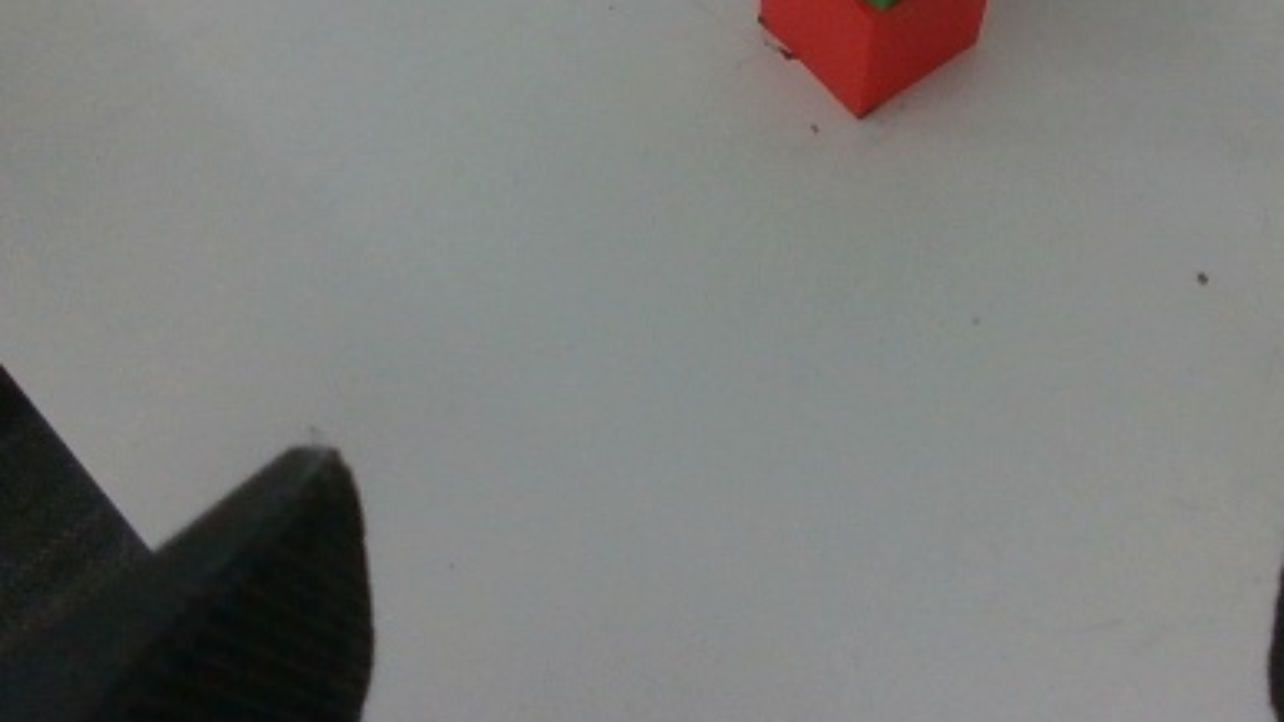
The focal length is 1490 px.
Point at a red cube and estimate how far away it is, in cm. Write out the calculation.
Position in the image: (868, 48)
Edges: (761, 19), (979, 22)
Size in the image = √((979 − 761)² + (22 − 19)²) = 218 px
Physical size ≈ 6.8 cm
Distance from the camera = focal length × physical size / size in the image = 1490 × 6.8 / 218 = 46.5 cm
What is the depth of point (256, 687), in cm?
9.5
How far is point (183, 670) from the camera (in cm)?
8.5
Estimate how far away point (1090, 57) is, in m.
0.476
